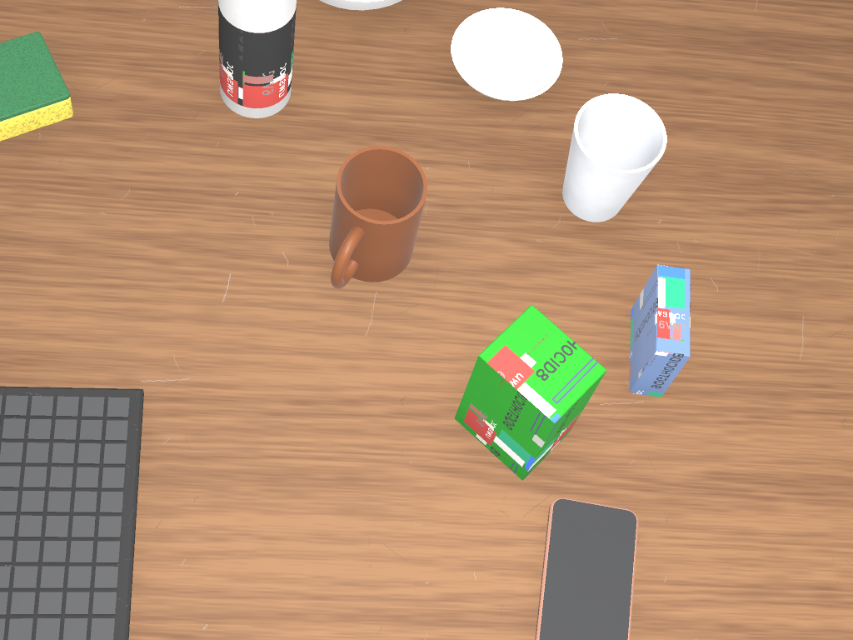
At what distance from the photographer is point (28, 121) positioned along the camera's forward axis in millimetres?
1155

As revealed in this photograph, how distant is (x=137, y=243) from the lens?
1.136 meters

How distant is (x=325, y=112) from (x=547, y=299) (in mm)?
260

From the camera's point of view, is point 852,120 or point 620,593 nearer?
point 620,593

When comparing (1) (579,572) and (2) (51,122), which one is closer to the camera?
(1) (579,572)

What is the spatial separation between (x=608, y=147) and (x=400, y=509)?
0.369m

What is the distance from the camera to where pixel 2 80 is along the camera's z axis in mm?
1149

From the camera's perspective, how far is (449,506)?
1.070 metres

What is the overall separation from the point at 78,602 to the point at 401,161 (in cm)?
41.7

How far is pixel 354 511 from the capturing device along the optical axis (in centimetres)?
105.9

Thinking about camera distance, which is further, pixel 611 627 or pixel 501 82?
pixel 501 82

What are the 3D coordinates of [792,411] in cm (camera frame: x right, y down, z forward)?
(30.5, 7.6, 114.4)

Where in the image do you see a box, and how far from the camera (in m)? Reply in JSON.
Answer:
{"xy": [660, 331], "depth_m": 1.066}

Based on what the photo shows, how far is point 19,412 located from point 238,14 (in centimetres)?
35.2

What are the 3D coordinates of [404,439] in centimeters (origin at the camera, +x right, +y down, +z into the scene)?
(-1.8, 9.5, 108.9)

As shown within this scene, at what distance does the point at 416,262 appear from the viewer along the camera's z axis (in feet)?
3.808

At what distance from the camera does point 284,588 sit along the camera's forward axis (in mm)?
1025

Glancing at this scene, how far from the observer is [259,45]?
111.1 centimetres
